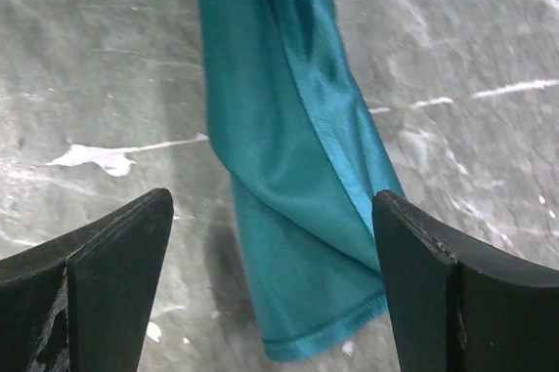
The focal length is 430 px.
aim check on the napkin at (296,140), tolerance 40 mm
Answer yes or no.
yes
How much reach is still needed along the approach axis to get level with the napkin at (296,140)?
1.7 in
